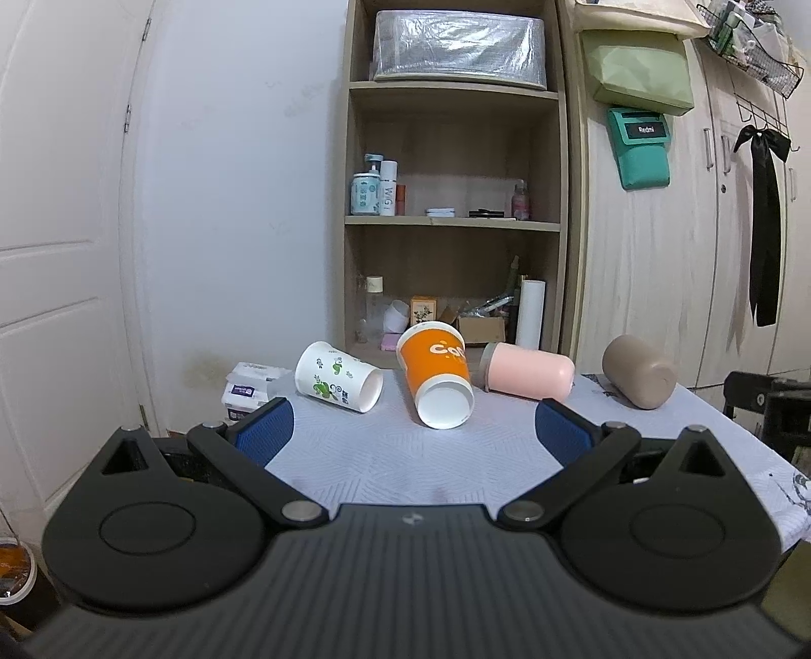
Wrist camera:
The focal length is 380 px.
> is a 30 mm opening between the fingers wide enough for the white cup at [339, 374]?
no
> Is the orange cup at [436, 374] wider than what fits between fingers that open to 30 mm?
yes
